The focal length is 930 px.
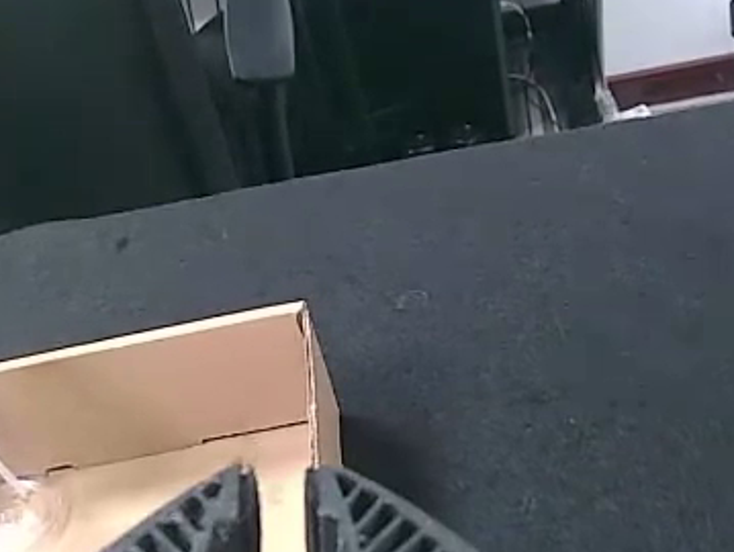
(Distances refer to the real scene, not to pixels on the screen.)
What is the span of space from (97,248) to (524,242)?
0.194m

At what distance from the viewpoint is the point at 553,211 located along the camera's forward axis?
367 millimetres

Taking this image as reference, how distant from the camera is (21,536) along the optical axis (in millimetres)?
298

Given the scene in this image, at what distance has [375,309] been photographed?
34.8 centimetres

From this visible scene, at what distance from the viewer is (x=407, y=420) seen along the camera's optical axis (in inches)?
11.98

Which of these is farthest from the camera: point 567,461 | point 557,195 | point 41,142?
point 41,142

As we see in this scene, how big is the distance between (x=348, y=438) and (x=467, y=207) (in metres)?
0.122

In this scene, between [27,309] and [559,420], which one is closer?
[559,420]

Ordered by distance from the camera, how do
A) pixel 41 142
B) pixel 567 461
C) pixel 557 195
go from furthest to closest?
pixel 41 142 > pixel 557 195 > pixel 567 461

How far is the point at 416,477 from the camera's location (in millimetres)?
286

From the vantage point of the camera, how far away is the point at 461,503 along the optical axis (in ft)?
0.901

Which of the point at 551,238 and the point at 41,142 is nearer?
the point at 551,238

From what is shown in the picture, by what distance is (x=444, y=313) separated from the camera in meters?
0.339

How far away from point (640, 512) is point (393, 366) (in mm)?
99

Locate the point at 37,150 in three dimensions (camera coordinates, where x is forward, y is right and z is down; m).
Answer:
(0.562, -0.199, -0.076)

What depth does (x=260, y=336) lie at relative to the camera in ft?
0.947

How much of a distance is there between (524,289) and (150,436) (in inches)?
5.63

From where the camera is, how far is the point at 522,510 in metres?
0.268

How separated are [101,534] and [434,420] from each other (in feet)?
0.380

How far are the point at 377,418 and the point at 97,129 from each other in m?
0.332

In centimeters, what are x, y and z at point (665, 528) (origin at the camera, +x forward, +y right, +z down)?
(25.4, 8.2, 6.9)

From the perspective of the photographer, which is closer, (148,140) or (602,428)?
(602,428)

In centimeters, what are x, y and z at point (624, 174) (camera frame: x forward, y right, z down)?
(37.3, 10.1, -3.9)
